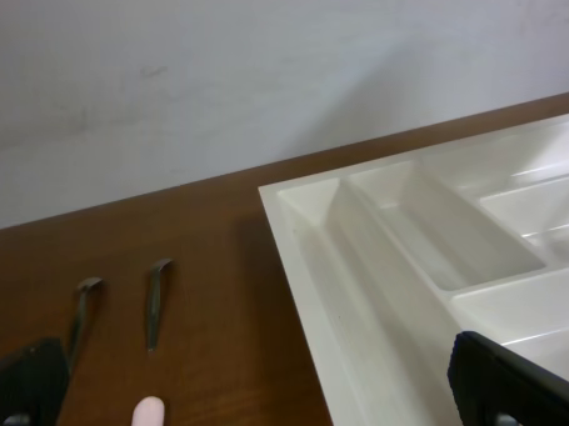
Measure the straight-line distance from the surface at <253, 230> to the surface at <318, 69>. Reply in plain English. In the real scene, the surface at <253, 230> and the surface at <318, 69> are separated by 10.7in, point to point.
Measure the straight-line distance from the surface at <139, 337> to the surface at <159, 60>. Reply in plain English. In the real scene, the surface at <139, 337> and the surface at <159, 60> are separated by 14.5in, point to point.
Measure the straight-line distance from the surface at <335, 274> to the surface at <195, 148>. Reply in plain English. In the real scene, the surface at <335, 274> and the surface at <195, 148> are separated by 12.4in, point to point.
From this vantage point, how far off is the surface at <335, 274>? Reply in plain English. The surface at <335, 274> sits 15.4in from the camera.
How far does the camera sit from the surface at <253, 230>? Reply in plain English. The surface at <253, 230> appears at a camera distance of 18.4in.
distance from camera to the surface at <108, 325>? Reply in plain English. In this image, the depth of the surface at <108, 325> is roughly 14.3in.
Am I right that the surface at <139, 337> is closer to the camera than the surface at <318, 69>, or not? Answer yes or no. Yes
